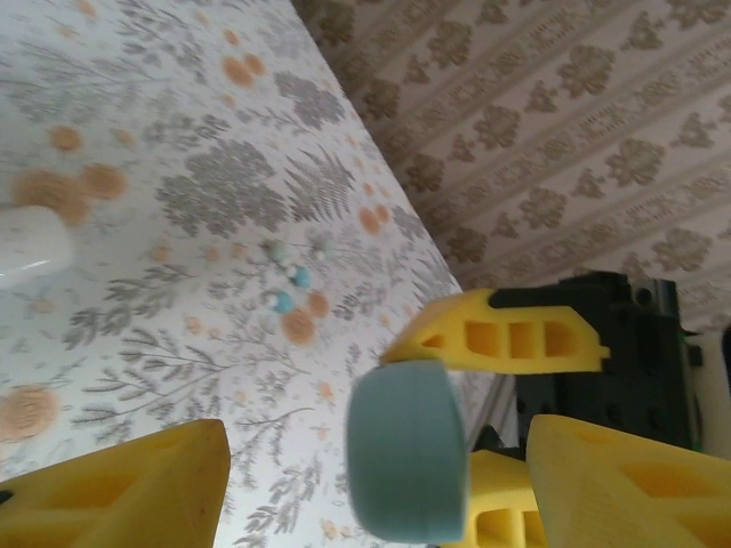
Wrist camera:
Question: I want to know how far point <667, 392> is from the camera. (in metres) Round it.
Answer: ~0.13 metres

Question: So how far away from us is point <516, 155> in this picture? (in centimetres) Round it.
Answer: ~67 centimetres

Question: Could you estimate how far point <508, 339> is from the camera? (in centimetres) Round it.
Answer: ~13 centimetres

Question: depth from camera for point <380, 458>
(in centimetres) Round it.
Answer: ~11 centimetres

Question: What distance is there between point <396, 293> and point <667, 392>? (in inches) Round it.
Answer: ~18 inches

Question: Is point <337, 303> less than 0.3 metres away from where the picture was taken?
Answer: no

